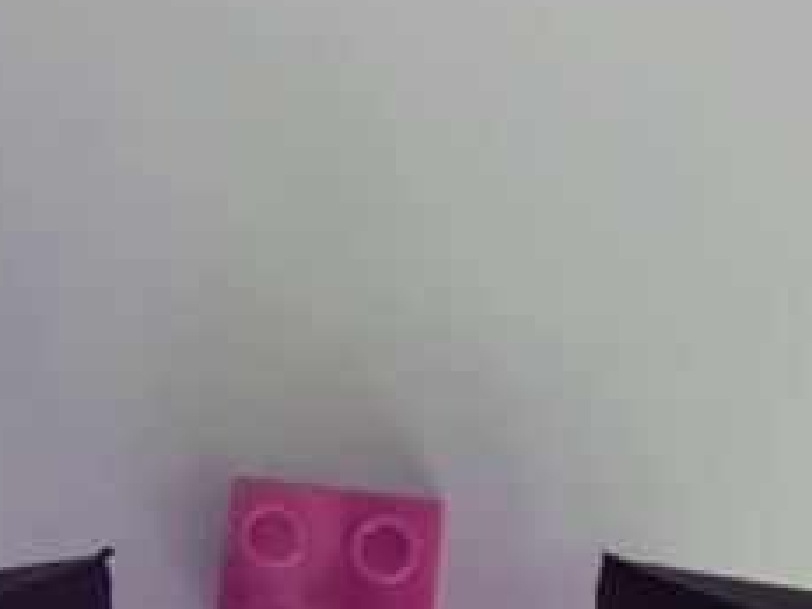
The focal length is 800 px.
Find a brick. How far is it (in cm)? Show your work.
Location: (330, 589)
Edge pixels: (217, 577), (432, 605)
Apparent size = √((432 − 217)² + (605 − 577)²) = 217 px
Physical size ≈ 3.2 cm
Depth = focal length × physical size / apparent size = 800 × 3.2 / 217 = 11.8 cm
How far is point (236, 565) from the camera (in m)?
0.114
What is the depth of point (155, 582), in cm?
13.3
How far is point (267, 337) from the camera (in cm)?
13.8
